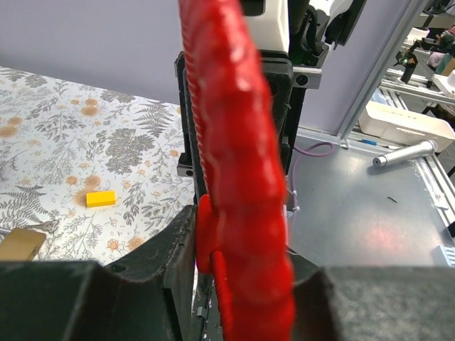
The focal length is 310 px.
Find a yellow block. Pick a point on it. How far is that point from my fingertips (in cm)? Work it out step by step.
Where the fingertips would meet: at (217, 212), depth ≈ 14.9 cm
Yellow block: at (97, 198), depth ≈ 56.2 cm
Forward = object depth - fingertip depth = 56.2 - 14.9 = 41.3 cm
Right of the fingertips ≈ -22.7 cm
Down from the fingertips ≈ 2.7 cm
Total distance = √(forward² + right² + down²) = √(41.3² + (-22.7)² + 2.7²) = 47.2 cm
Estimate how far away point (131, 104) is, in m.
0.806
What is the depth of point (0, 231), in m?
0.489
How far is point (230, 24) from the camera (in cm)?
6.2
